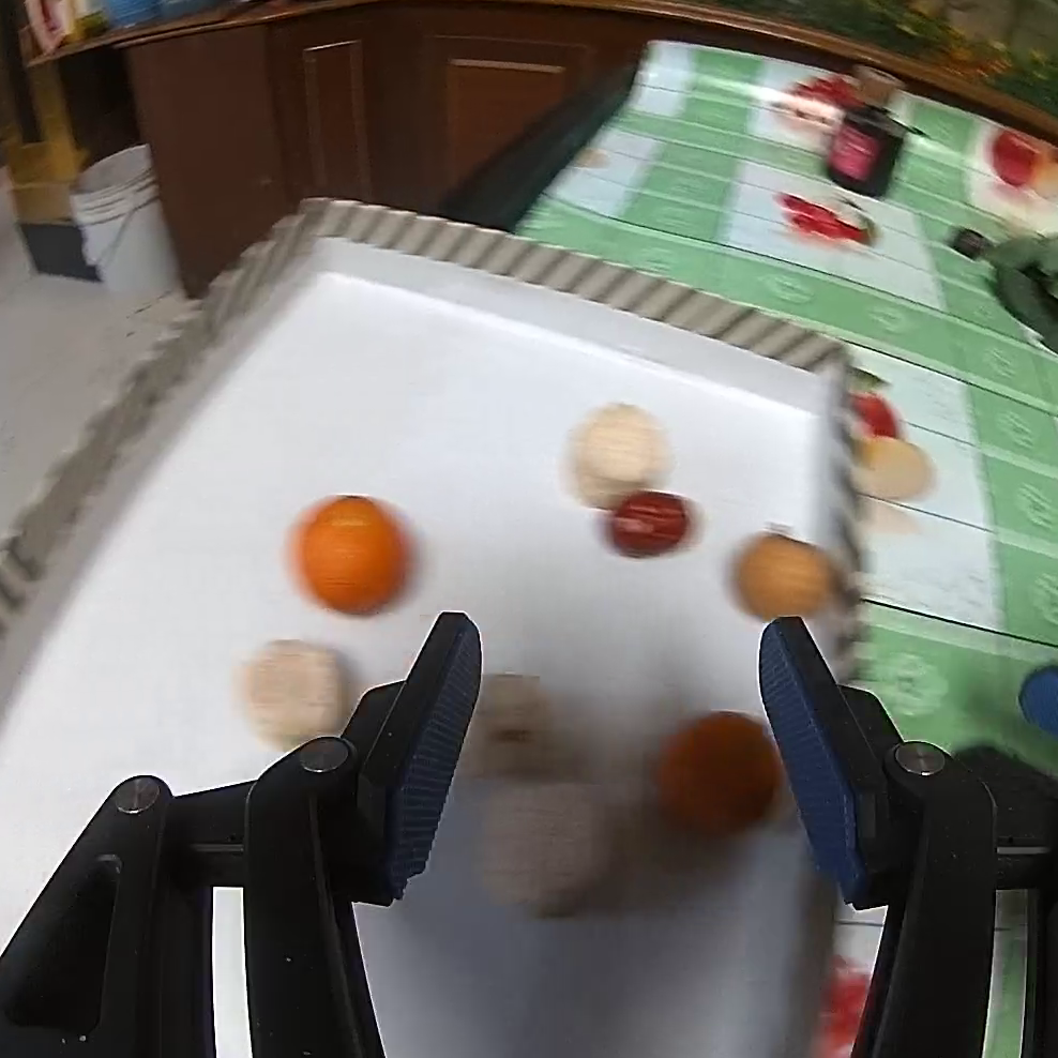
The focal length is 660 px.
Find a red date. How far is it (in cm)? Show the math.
Pixel: (650, 523)
Edge pixels: (604, 525), (695, 525)
Apparent size = 695 − 604 = 91 px
Physical size ≈ 2.8 cm
Depth = focal length × physical size / apparent size = 660 × 2.8 / 91 = 20.3 cm
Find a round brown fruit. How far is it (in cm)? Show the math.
Pixel: (782, 574)
Edge pixels: (731, 581), (836, 569)
Apparent size = √((836 − 731)² + (581 − 569)²) = 106 px
Physical size ≈ 3.1 cm
Depth = focal length × physical size / apparent size = 660 × 3.1 / 106 = 19.3 cm
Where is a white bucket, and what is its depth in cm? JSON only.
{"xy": [123, 215], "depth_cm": 118.6}
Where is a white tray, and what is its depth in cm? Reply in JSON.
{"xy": [519, 333], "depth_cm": 25.2}
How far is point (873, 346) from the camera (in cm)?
30.1
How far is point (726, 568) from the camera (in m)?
0.203
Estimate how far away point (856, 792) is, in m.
0.069
